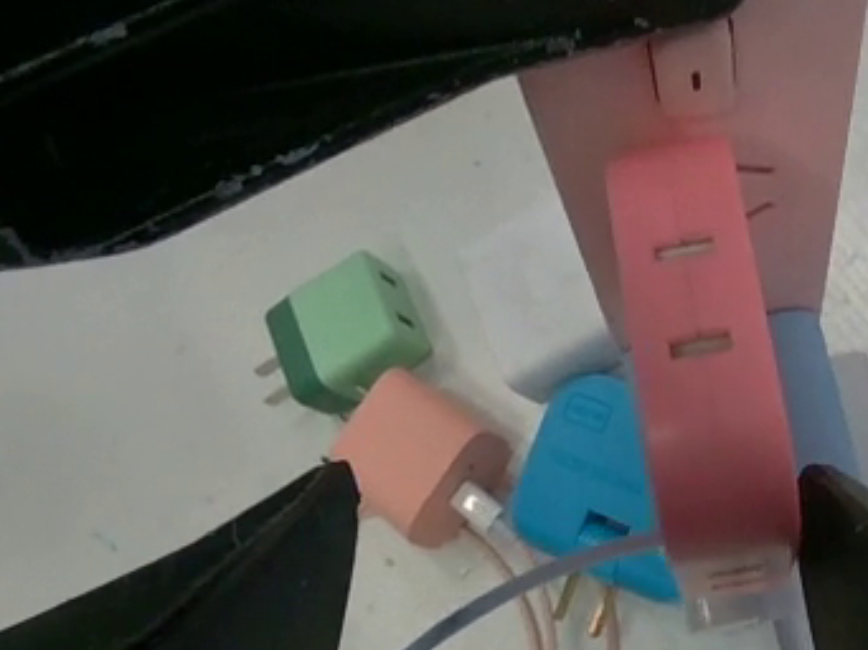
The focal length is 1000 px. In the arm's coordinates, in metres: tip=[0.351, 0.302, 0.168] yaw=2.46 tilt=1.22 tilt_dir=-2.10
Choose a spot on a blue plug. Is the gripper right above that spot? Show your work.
Blue plug: pixel (582, 493)
Where the gripper would land: (780, 588)
Gap right in the image ≈ -0.053 m
Gap up in the image ≈ 0.027 m
Image right, in the arm's axes = (cos(yaw), sin(yaw)) = (cos(2.46), sin(2.46)) = (-0.777, 0.630)
Image up, in the arm's axes = (-sin(yaw), cos(yaw)) = (-0.630, -0.777)
Move = gap right × image right + gap up × image up = -0.053 × (-0.777, 0.630) + 0.027 × (-0.630, -0.777) = (0.024, -0.054) m
Goal = tip + move = (0.351, 0.302) + (0.024, -0.054) = (0.375, 0.248) m
Distance to move = √(0.024² + (-0.054)²) = 0.059 m
Lined up (within 0.02 m)? 0.059 ≥ 0.02, so no
